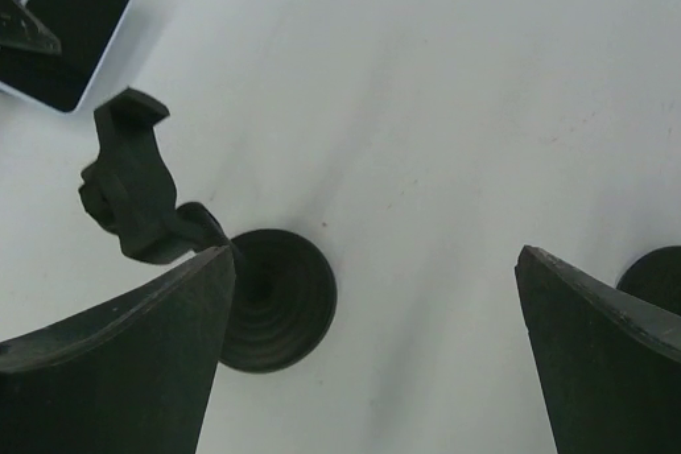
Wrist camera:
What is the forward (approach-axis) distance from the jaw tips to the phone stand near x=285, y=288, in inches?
4.5
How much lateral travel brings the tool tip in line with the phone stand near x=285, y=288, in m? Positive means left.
+0.069
